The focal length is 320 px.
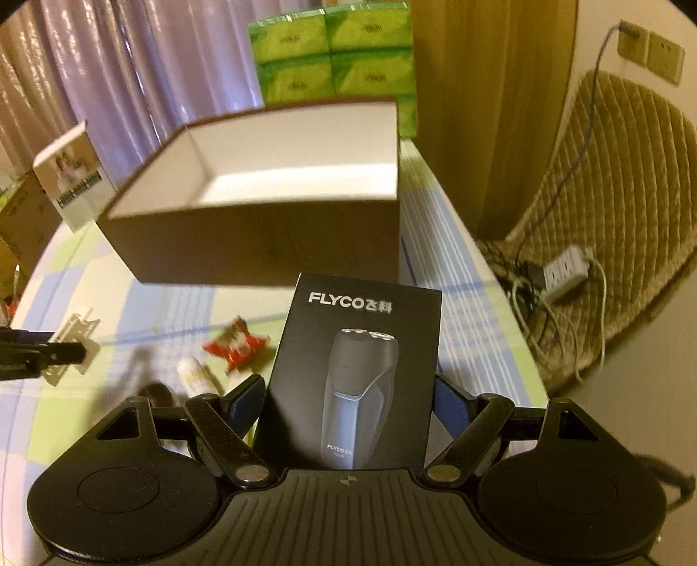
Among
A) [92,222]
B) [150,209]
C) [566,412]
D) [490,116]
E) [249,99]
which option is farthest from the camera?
[249,99]

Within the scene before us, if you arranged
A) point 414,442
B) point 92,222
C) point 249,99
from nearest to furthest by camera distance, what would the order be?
point 414,442 → point 92,222 → point 249,99

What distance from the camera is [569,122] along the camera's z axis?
0.531 metres

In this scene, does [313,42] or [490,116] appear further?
[490,116]

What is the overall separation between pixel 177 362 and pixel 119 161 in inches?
59.44

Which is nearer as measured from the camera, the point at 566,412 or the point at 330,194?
the point at 566,412

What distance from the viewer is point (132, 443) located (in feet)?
0.189

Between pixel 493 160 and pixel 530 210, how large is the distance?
0.174 m

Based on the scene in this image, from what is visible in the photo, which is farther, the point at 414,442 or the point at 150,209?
the point at 150,209

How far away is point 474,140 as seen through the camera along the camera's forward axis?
26.73 inches

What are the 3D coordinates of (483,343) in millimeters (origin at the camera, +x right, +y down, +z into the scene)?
(129, 41, 290)

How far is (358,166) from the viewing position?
47.3cm

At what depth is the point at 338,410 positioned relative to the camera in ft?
0.376

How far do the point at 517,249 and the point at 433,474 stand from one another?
2.906ft

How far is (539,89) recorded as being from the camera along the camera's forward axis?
558 millimetres

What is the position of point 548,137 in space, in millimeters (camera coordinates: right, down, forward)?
(539, -437, 673)

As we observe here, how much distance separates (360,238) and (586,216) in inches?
23.87

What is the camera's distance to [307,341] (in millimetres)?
132

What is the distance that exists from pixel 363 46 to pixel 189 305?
0.461m

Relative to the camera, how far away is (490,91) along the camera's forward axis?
1.871ft

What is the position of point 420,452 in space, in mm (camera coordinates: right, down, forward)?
(26, 55, 107)

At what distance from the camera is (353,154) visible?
46.1 cm

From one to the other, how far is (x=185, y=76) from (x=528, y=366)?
152.7cm
